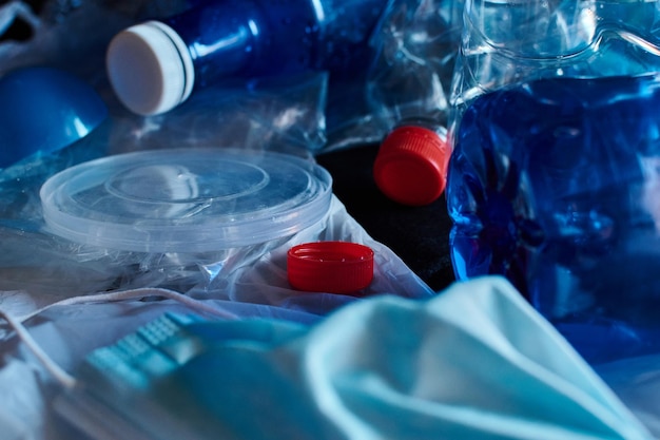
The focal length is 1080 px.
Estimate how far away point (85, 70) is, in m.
0.534
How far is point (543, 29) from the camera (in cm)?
44.4
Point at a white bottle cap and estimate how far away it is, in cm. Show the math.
Location: (150, 68)
Edges: (131, 26), (168, 110)
Apparent size = √((168 - 131)² + (110 - 26)²) = 92 px
Real size ≈ 3.8 cm
Depth = focal length × real size / apparent size = 1080 × 3.8 / 92 = 44.6 cm
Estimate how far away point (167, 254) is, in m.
0.383
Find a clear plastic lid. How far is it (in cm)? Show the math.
Location: (186, 199)
Edges: (42, 206), (331, 193)
Apparent size = √((331 - 42)² + (206 - 193)²) = 289 px
Real size ≈ 10.7 cm
Depth = focal length × real size / apparent size = 1080 × 10.7 / 289 = 40.0 cm
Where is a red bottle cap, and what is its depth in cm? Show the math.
Location: (330, 267)
Edges: (287, 267), (372, 267)
Apparent size = 372 - 287 = 85 px
Real size ≈ 2.9 cm
Depth = focal length × real size / apparent size = 1080 × 2.9 / 85 = 36.8 cm
